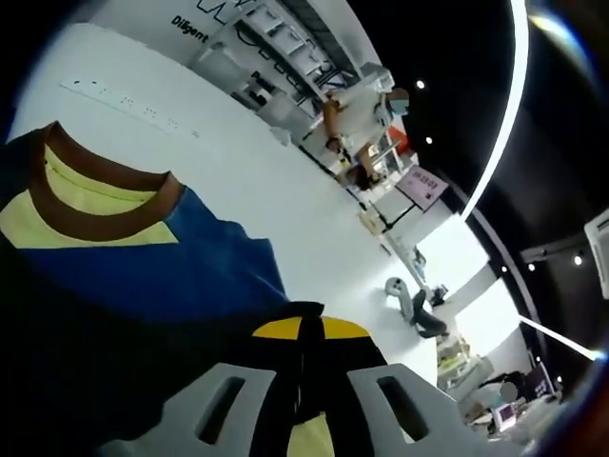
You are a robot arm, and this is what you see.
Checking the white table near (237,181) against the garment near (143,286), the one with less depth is the garment.
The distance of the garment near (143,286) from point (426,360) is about 60.1 cm.
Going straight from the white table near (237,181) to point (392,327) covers 39.1 cm.
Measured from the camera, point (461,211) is 454.2 cm away.
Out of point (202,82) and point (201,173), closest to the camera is point (201,173).
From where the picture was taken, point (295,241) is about 28.1 cm away.
